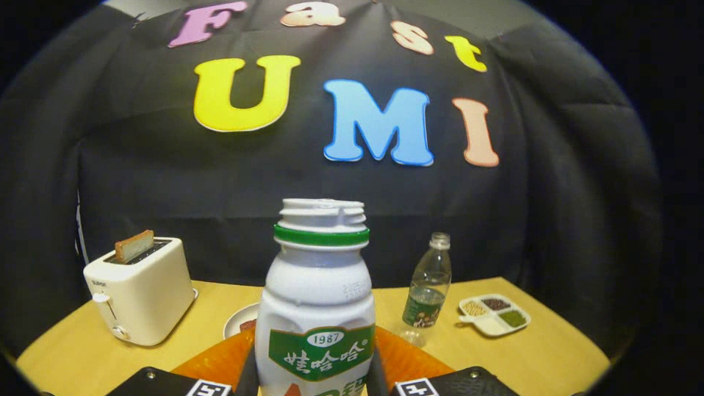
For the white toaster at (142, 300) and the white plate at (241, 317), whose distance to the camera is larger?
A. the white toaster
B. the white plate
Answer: B
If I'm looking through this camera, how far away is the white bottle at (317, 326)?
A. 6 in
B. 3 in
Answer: B
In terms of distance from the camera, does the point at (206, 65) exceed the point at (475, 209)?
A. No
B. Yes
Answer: A
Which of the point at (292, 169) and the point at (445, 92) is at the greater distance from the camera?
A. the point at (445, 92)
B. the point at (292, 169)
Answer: A
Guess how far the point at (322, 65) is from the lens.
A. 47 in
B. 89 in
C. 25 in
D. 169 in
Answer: C
